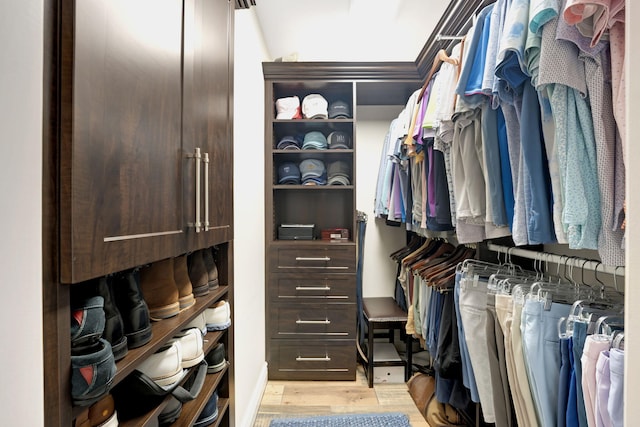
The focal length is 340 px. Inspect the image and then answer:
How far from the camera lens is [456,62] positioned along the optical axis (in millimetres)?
1207

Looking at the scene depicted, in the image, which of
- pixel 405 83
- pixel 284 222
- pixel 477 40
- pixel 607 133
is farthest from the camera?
pixel 284 222

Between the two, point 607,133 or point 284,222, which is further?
point 284,222

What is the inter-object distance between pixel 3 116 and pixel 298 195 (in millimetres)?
2297

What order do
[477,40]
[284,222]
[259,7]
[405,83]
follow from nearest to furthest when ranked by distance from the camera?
[477,40]
[259,7]
[405,83]
[284,222]

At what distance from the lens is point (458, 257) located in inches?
73.3

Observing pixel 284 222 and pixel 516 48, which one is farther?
pixel 284 222

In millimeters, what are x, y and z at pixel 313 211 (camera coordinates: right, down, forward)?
(-52, -16, 2703)

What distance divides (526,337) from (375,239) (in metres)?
1.82

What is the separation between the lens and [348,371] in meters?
2.20

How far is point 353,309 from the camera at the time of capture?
221 cm

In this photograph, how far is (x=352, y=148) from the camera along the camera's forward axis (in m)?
2.32

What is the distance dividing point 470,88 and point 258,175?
1.34m

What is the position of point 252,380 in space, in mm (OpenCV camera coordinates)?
(-366, 906, 1818)

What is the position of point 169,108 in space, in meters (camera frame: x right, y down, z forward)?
(-0.35, -0.24, 0.77)

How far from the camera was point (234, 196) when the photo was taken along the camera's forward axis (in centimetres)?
147

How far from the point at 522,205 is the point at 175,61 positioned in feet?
3.16

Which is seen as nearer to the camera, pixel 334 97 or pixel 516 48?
pixel 516 48

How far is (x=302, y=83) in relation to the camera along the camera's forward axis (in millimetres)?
2316

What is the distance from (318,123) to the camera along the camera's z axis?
7.99 feet

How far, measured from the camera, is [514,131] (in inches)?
38.6

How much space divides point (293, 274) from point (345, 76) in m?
1.38

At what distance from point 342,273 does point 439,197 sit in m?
0.93
